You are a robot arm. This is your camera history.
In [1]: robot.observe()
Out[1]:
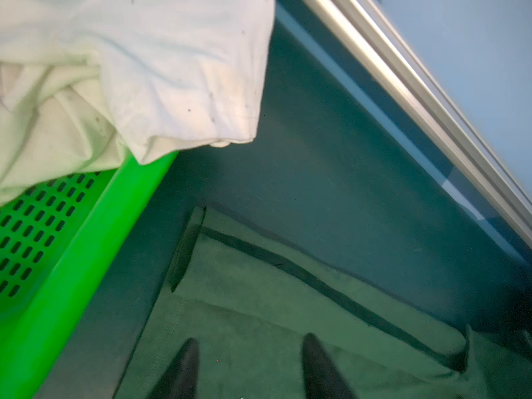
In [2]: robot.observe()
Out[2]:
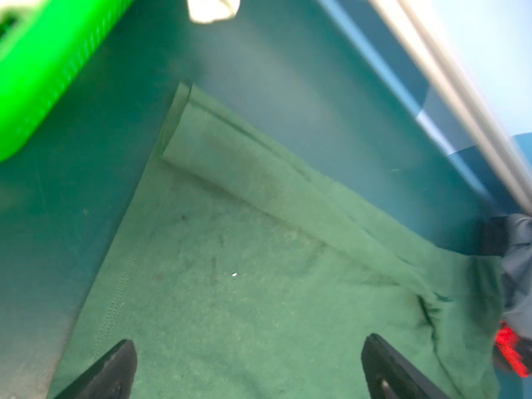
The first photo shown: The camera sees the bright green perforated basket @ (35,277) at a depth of 149 mm.
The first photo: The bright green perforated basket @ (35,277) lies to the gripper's left.
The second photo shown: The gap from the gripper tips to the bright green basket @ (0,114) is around 118 mm.
